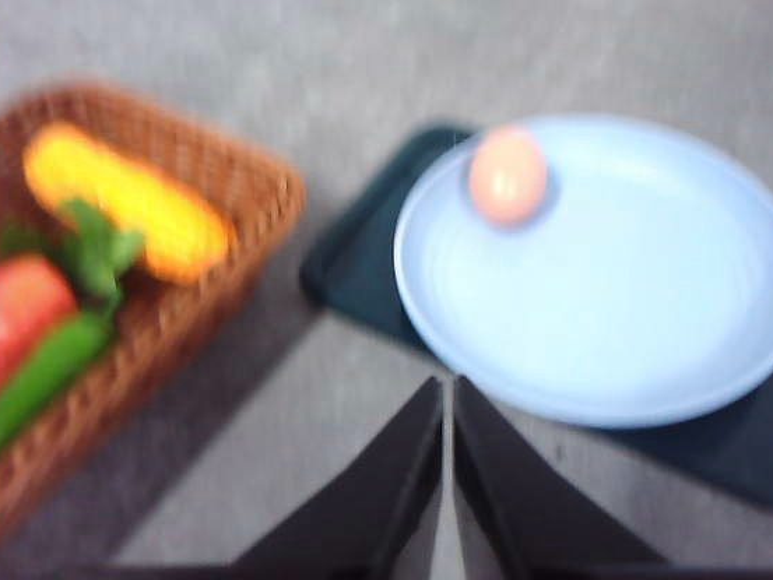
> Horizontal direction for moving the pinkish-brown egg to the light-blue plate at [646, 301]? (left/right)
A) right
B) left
A
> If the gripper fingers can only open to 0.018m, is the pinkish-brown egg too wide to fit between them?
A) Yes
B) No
A
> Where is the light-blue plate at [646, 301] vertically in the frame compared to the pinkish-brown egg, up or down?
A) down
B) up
A
